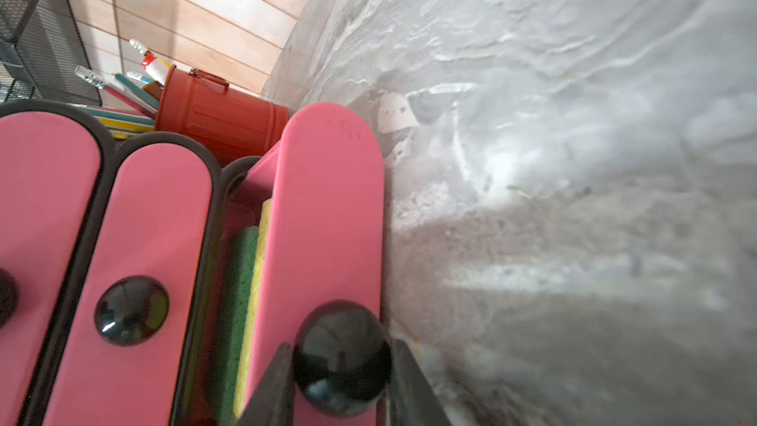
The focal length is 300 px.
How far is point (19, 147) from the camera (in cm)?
15.4
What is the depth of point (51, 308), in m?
0.14
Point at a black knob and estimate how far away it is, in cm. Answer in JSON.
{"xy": [341, 357], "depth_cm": 8.2}
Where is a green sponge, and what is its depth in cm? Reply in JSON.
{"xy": [233, 300], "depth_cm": 18.6}
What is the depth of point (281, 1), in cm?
41.9
